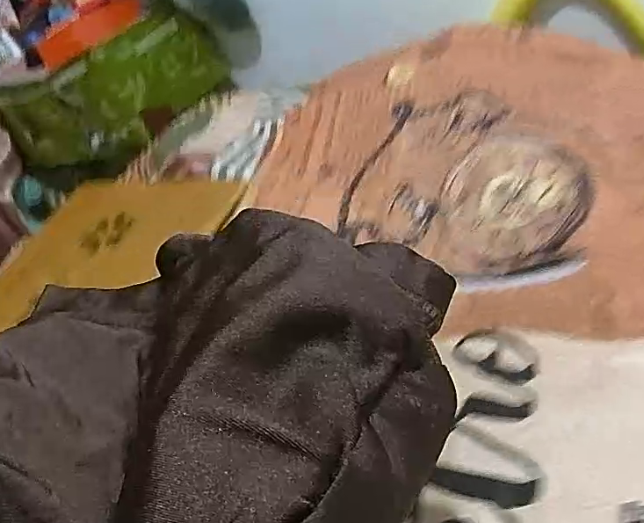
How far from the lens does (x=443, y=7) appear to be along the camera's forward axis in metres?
1.210

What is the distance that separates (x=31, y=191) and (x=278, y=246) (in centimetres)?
164.6

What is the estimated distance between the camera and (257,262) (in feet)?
0.407

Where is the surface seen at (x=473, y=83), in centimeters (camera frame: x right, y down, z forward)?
(15.6, -17.7, 50.3)

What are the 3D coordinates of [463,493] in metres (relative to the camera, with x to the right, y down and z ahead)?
(0.067, 0.096, 0.219)

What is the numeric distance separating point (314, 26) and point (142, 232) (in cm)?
100.2

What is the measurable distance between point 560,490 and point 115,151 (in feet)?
4.615

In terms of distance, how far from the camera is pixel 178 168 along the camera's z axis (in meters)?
0.780

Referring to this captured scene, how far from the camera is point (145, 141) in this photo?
1315 mm

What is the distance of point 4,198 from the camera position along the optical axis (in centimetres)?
141.8

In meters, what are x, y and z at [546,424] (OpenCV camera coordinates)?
(0.113, 0.070, 0.240)

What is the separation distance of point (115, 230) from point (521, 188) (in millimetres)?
482

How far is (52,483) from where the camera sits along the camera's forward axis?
119 millimetres

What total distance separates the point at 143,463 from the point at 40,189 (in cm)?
168.8

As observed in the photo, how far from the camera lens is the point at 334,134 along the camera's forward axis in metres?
0.538

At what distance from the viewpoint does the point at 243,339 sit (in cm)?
10.3

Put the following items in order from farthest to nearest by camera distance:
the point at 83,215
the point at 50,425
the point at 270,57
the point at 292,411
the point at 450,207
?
1. the point at 270,57
2. the point at 83,215
3. the point at 450,207
4. the point at 50,425
5. the point at 292,411

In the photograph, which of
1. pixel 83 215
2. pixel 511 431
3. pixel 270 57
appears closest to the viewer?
pixel 511 431

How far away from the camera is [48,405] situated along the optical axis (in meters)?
0.136

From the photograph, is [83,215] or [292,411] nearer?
[292,411]

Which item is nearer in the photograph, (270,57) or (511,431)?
(511,431)

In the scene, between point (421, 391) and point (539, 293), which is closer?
point (421, 391)

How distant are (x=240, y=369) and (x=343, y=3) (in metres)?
1.400
